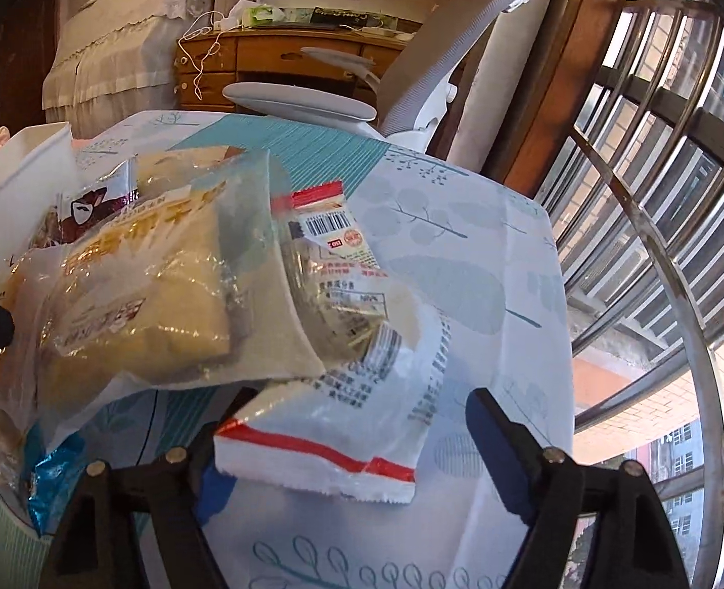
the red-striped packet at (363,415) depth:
87 millimetres.
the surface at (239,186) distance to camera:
129 millimetres.
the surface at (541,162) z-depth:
618 millimetres.
